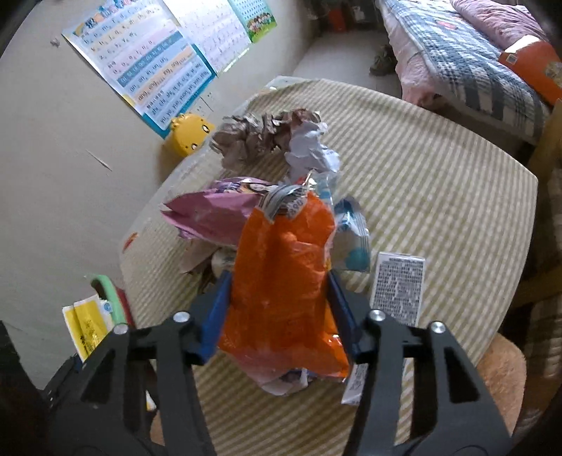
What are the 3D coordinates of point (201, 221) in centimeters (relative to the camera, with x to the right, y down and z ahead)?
(-6.7, 0.0, 17.7)

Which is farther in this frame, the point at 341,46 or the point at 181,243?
the point at 341,46

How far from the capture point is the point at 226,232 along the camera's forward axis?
17.1 centimetres

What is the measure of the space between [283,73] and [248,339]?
58.35 inches

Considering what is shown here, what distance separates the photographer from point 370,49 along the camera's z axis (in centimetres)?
113.1

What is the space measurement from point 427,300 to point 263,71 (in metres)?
1.27

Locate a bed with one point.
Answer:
(464,60)

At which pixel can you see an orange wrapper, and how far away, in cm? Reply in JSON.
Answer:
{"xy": [285, 281], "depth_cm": 10.0}

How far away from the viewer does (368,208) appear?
20.7 centimetres

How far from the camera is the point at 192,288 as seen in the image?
24.8 centimetres

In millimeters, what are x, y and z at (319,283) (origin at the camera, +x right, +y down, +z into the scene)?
(19, 31, 101)

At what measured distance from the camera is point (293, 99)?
0.34 metres

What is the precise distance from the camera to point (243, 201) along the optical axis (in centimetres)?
16.5

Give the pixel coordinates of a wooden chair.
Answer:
[548,274]

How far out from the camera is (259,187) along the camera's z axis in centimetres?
17.5

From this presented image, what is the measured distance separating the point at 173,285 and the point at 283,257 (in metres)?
0.23

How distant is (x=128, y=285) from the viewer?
301 millimetres

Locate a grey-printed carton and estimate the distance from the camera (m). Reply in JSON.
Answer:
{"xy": [399, 288], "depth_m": 0.122}

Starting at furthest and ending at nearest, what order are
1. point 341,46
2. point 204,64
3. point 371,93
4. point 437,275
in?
point 341,46
point 204,64
point 371,93
point 437,275

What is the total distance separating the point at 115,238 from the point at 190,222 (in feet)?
1.80

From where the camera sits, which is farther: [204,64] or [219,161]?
[204,64]
